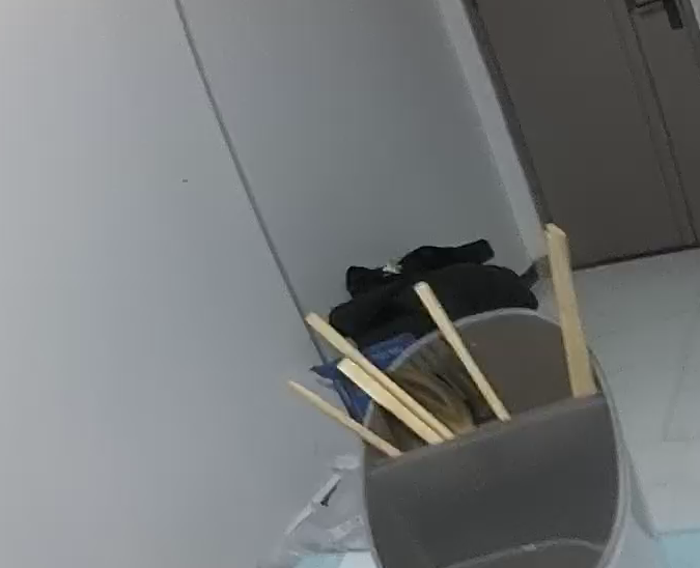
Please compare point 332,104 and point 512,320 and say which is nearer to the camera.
point 512,320

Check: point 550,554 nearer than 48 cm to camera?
yes

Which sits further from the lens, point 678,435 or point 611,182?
point 611,182

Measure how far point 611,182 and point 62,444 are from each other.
219.8 cm

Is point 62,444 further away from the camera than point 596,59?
no

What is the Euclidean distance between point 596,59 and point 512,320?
237.8 cm

